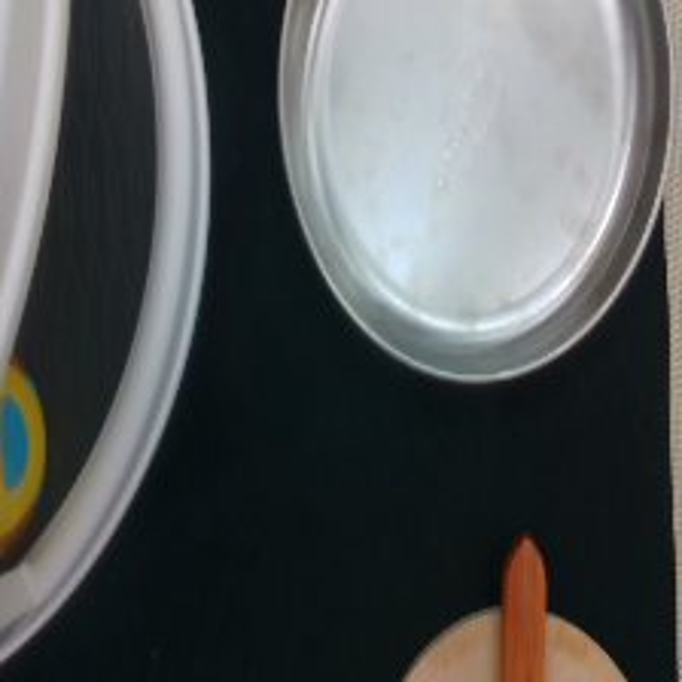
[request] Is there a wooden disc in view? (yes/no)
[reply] Yes
